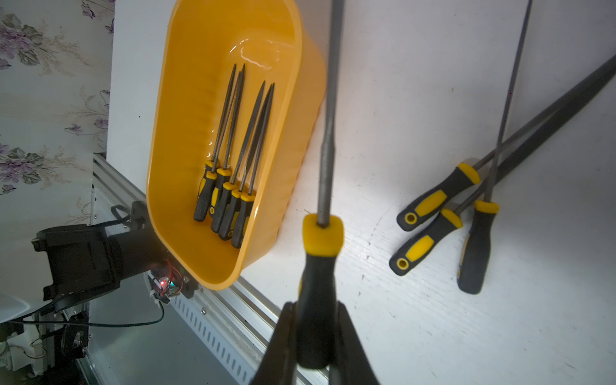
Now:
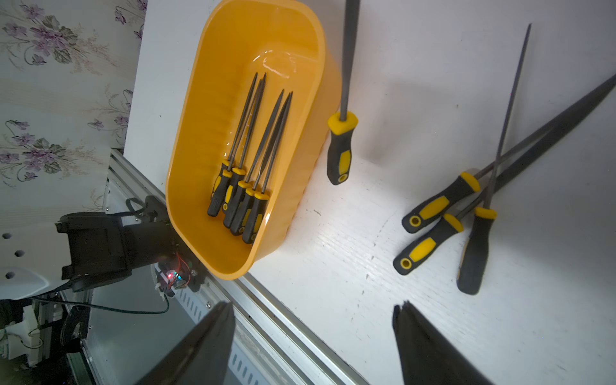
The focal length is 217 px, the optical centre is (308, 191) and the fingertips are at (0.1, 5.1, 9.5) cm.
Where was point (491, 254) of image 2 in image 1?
[494, 250]
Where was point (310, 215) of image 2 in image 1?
[301, 214]
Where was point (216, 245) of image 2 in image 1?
[203, 252]
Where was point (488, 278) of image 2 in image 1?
[490, 275]
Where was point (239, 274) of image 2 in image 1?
[228, 283]
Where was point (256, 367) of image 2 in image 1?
[252, 368]
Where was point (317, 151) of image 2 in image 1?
[303, 147]
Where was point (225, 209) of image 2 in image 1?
[212, 212]
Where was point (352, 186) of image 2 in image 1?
[343, 183]
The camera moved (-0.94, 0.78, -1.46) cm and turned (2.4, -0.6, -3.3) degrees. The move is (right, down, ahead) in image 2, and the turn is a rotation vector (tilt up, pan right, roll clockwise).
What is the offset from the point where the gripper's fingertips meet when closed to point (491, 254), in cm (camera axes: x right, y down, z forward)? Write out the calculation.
Same point in image 1: (494, 250)
Lens distortion: small, but non-square pixels can throw off triangulation
Estimated depth: about 16.2 cm
Right of the camera: about 13.7 cm
Down from the camera: about 4.4 cm
From the fingertips = (right, down, depth) - fingertips = (13.7, 4.4, 16.2) - (0.1, 5.1, 9.5) = (13.6, -0.7, 6.7) cm
Would closing now pinch that exact spot? no
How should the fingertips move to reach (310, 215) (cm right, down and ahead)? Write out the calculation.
Same point in image 1: (301, 214)
Lens distortion: small
With the camera's turn undone = (301, 214) rotated by (-2.4, 0.6, 3.3) degrees = (302, 223)
Shift in x = 302 - 310 = -8 px, too small to triangulate
Estimated depth: about 24.1 cm
Right of the camera: about 0.2 cm
Down from the camera: about 2.5 cm
From the fingertips = (right, down, depth) - fingertips = (0.2, 2.5, 24.1) - (0.1, 5.1, 9.5) = (0.1, -2.6, 14.6) cm
Would closing now pinch that exact spot? no
